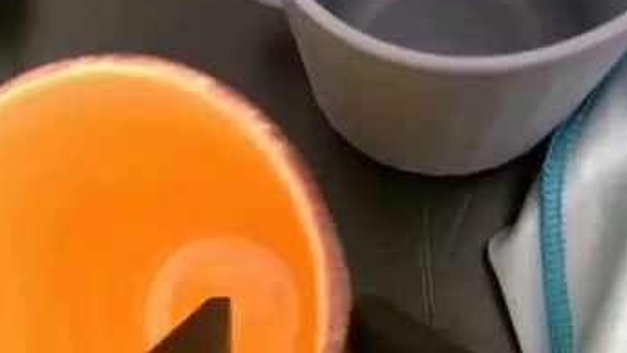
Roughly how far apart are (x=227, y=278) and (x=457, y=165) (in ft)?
0.226

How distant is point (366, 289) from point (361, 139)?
48mm

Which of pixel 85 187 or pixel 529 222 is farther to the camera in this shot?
pixel 529 222

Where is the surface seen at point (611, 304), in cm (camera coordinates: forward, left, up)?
(15.2, -7.2, -3.2)

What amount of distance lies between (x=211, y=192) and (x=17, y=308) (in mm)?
49

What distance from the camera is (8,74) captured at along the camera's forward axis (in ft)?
0.738

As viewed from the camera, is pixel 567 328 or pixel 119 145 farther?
pixel 567 328

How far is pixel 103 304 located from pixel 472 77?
0.099 metres

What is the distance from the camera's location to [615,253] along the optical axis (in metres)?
0.157

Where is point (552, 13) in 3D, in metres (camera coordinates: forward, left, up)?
(0.193, -0.071, 0.049)

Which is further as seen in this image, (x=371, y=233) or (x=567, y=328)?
(x=371, y=233)

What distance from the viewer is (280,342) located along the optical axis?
151 mm

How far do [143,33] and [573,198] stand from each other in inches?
6.11

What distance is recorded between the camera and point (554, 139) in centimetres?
16.6

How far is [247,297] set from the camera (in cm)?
15.4

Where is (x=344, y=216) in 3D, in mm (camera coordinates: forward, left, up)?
(192, -9, -13)

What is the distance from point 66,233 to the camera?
12.6cm

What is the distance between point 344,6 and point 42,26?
12.0 centimetres

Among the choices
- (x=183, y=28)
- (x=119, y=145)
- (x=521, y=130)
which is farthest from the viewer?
(x=183, y=28)

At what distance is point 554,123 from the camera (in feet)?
0.510

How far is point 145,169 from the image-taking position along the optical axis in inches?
4.89

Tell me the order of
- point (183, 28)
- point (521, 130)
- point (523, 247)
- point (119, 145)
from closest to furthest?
point (119, 145), point (521, 130), point (523, 247), point (183, 28)

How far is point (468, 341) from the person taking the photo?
17.8 centimetres
